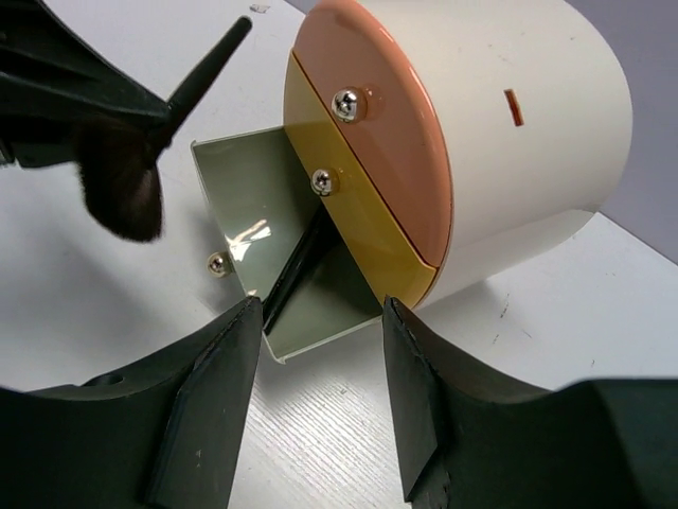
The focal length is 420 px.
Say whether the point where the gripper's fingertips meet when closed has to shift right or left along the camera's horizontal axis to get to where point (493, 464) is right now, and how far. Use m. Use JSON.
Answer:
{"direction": "right", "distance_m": 0.027}

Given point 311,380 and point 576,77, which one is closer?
point 576,77

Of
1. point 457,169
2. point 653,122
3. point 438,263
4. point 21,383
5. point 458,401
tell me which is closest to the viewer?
point 458,401

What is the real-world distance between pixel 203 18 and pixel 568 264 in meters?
0.61

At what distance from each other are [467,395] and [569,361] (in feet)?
1.45

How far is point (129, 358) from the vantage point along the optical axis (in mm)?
363

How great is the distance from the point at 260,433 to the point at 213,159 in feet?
0.81

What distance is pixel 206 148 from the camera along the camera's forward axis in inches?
14.90

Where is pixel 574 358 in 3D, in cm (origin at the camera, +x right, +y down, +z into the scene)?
(25.1, 10.4, 43.8)

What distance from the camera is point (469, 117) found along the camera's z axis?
0.23 meters

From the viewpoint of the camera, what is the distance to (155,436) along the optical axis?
0.215 ft

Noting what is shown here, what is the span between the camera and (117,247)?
0.41 m

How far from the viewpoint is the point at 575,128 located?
0.26 meters

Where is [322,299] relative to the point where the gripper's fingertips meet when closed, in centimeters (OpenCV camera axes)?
(-0.9, 1.9, 23.7)

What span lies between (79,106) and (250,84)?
39.4cm

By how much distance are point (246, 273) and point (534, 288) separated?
12.69 inches

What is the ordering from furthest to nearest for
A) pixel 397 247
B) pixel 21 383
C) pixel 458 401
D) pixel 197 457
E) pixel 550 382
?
pixel 550 382, pixel 21 383, pixel 397 247, pixel 197 457, pixel 458 401

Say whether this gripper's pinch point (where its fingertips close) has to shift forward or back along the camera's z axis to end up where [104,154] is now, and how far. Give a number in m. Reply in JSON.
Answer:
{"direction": "forward", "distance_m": 0.041}

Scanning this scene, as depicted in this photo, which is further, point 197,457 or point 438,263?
point 438,263

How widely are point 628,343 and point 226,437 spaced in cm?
50.1

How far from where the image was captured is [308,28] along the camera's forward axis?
0.30 m

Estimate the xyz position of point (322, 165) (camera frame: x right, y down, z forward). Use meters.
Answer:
(-0.014, -0.078, 0.340)

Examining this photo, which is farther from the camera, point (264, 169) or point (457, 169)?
point (264, 169)

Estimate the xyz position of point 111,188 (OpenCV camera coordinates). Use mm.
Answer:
(-109, -35, 197)

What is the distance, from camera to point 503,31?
25.9 centimetres

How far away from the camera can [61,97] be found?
197mm

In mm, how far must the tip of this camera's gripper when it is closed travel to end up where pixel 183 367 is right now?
70
